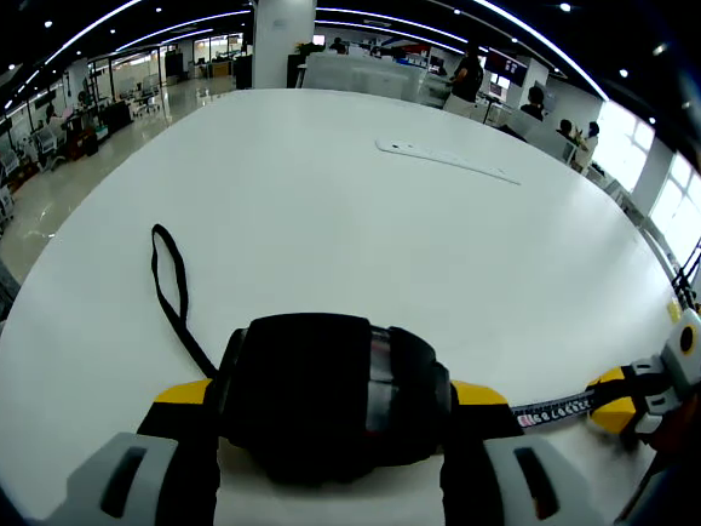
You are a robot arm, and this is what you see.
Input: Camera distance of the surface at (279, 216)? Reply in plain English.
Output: The range from the camera to the surface at (279, 216) is 22.3 cm.
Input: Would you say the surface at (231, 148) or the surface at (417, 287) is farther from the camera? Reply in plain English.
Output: Of the surface at (231, 148) and the surface at (417, 287), the one farther from the camera is the surface at (231, 148).
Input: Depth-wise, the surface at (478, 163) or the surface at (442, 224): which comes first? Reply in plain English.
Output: In this photo, of the surface at (478, 163) and the surface at (442, 224), the one closer to the camera is the surface at (442, 224).
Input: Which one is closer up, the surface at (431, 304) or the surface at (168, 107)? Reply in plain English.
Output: Between the surface at (431, 304) and the surface at (168, 107), the one that comes first in depth is the surface at (431, 304).
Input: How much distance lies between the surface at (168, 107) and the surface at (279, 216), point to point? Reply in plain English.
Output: The actual distance between the surface at (168, 107) and the surface at (279, 216) is close to 490.6 cm.
